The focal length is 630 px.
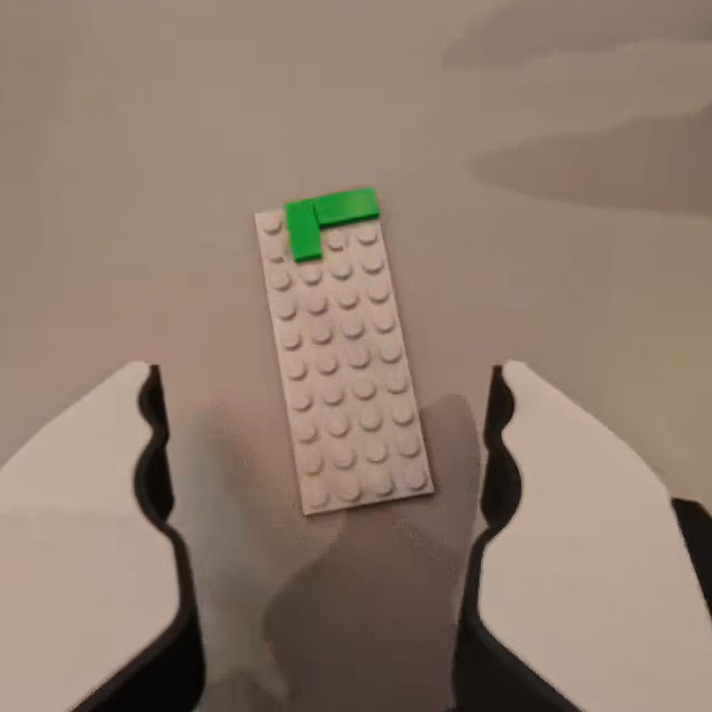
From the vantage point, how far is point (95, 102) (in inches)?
7.27

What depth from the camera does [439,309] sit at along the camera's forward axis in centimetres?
16.8

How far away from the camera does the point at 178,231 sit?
174mm

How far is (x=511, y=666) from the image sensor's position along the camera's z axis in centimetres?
6.6

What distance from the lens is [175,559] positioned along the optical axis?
0.251 feet

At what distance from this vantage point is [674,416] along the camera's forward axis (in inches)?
6.28

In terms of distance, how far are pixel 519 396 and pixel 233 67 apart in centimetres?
13.2

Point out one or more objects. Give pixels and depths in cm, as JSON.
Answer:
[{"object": "long grey plate", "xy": [345, 372], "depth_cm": 16.3}, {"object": "grey table", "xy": [80, 47], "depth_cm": 19.0}]

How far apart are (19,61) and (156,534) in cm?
17.0

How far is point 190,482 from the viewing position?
0.156 m

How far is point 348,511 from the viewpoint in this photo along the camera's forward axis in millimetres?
155

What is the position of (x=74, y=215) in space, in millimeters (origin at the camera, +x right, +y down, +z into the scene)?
(-78, -38, 176)

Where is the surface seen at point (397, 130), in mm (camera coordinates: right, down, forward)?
(11, -61, 181)
